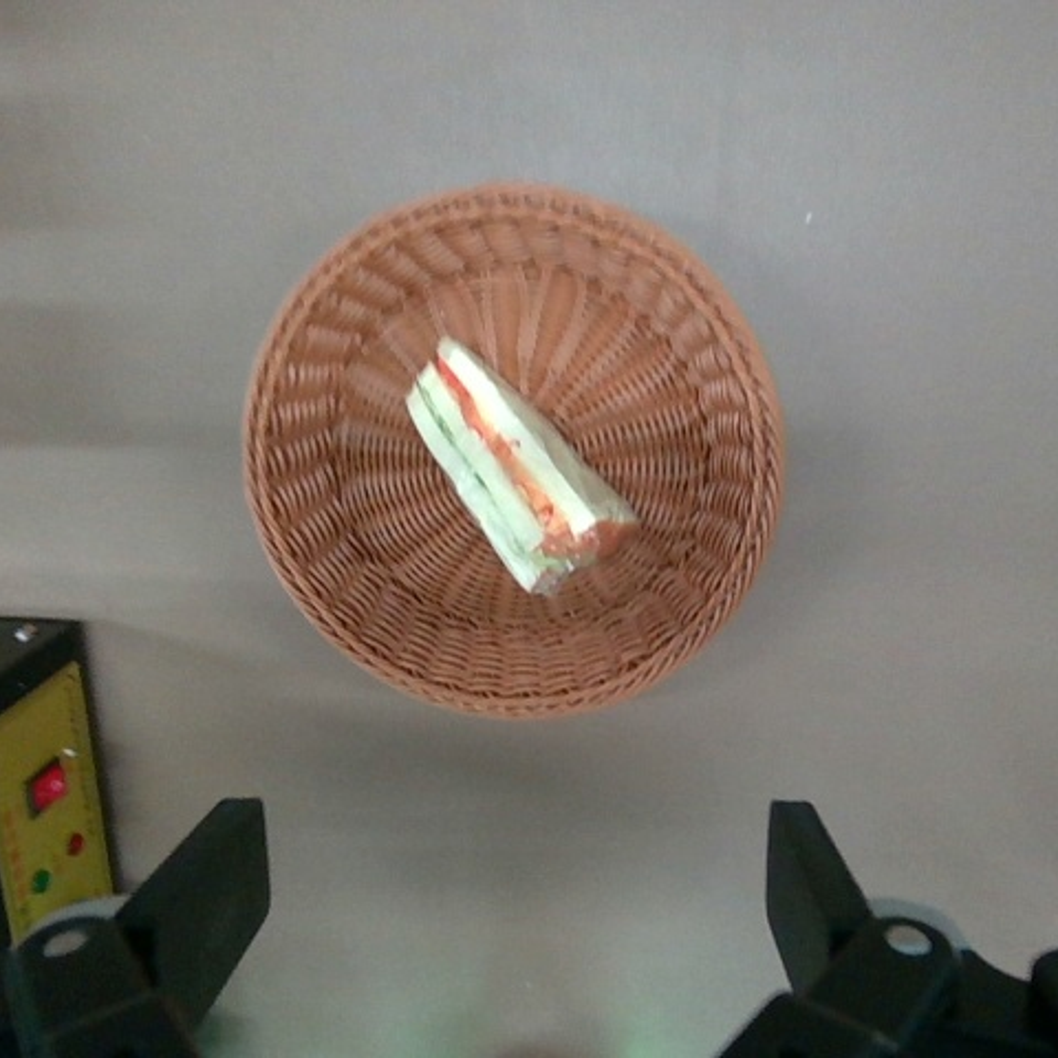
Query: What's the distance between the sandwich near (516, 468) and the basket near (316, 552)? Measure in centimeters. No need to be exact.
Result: approx 15 cm
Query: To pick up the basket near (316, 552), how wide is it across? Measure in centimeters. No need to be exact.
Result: Around 29 cm, I'd say.
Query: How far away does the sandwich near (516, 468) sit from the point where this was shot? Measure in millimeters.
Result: Roughly 420 mm from the viewpoint.
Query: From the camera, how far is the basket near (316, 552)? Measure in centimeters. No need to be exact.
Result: I'd estimate 50 cm.
